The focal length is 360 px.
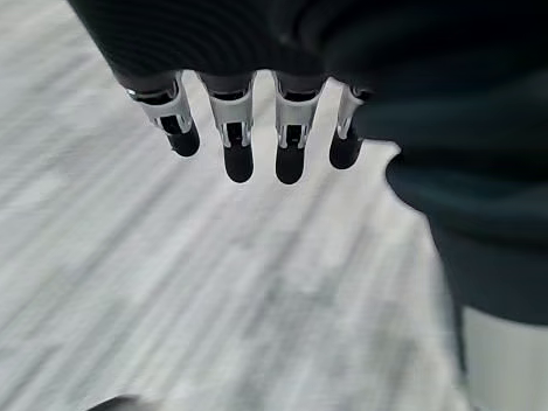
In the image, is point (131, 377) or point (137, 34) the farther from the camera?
point (131, 377)

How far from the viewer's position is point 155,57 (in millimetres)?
76

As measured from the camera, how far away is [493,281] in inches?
2.54

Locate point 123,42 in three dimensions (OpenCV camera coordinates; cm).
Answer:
(-3.0, -3.2, 7.3)

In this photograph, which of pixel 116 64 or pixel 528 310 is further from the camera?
pixel 116 64

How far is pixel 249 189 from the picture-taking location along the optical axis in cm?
63.4

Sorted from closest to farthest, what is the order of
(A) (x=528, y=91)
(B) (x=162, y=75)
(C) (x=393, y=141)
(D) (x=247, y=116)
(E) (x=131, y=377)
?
(A) (x=528, y=91)
(C) (x=393, y=141)
(B) (x=162, y=75)
(D) (x=247, y=116)
(E) (x=131, y=377)

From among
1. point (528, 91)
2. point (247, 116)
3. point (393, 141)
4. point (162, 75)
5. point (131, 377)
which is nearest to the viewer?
point (528, 91)

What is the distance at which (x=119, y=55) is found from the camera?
3.16 inches

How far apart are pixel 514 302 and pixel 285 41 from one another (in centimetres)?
6.1

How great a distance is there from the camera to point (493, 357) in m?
0.07

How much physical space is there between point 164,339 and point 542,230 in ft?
1.68

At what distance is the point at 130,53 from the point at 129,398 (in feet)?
1.61

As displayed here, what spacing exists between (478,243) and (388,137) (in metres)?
0.02

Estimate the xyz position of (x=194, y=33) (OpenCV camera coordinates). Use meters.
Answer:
(-0.014, -0.031, 0.066)

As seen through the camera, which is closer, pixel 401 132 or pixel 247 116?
pixel 401 132

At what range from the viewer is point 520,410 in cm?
7.8

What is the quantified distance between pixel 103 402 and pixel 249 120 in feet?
1.45

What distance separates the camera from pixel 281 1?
5.3cm

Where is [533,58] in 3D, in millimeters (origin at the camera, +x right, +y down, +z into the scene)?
(31, -18, 45)

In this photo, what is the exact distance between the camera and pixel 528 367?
0.231 ft

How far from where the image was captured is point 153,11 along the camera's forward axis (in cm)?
6.3
